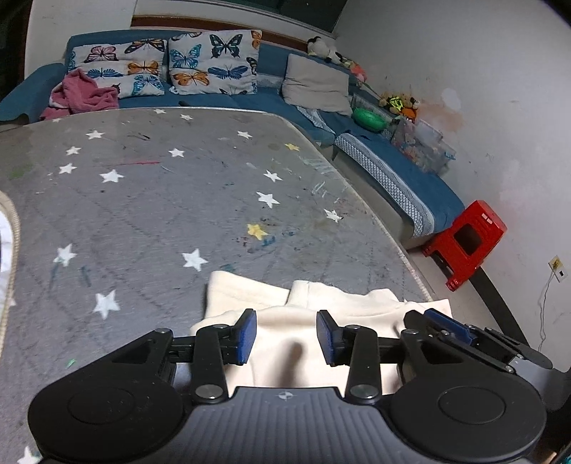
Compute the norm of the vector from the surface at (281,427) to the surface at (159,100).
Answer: roughly 1512 millimeters
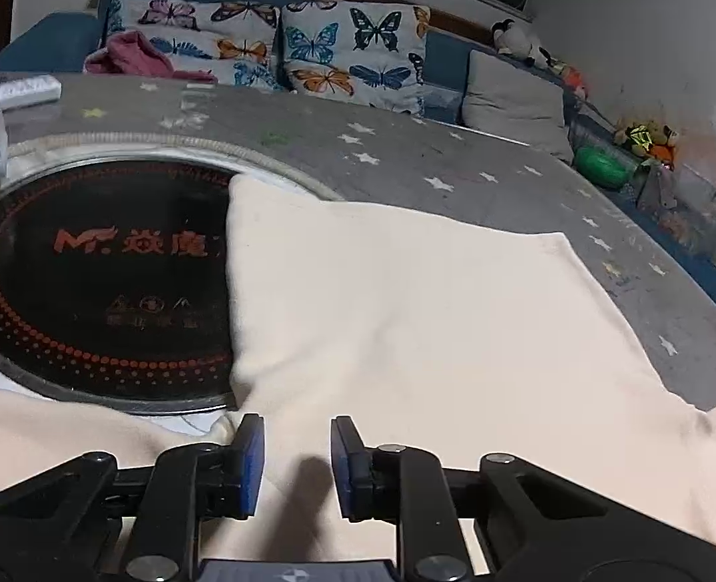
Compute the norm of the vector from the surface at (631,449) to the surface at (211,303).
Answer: roughly 239 millimeters
